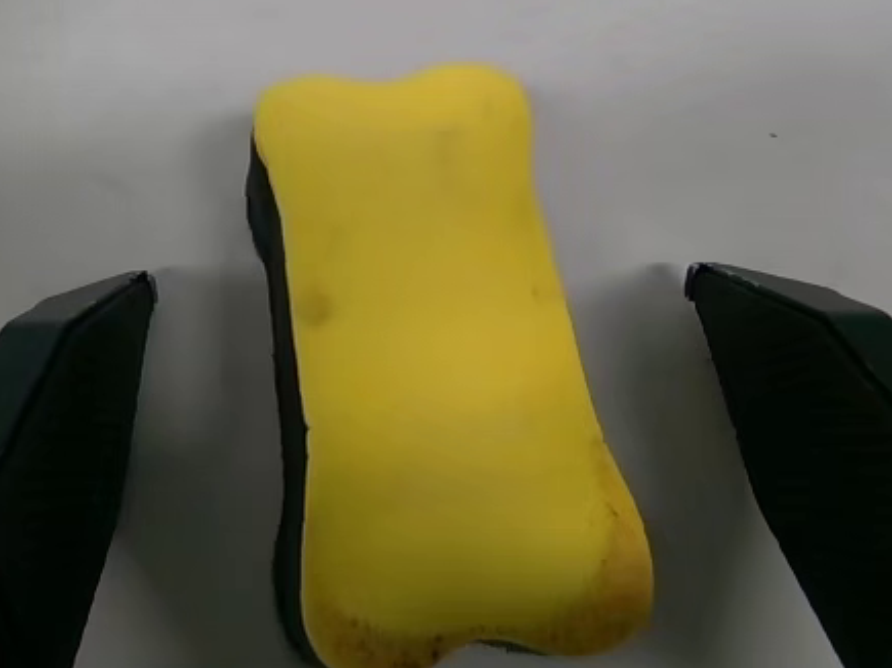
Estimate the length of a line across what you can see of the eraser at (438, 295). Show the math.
Physical size ≈ 6.7 cm
Endpoints: (418, 72), (470, 643)
Apparent size = √((470 − 418)² + (643 − 72)²) = 573 px
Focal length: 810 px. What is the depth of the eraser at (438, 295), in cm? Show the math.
Depth = focal length × physical size / apparent size = 810 × 6.7 / 573 = 9.5 cm
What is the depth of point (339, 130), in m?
0.100
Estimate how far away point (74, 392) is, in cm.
7.5
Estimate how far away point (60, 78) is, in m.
0.122
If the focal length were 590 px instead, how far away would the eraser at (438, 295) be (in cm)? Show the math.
Depth = focal length × physical size / apparent size = 590 × 6.7 / 573 = 6.9 cm
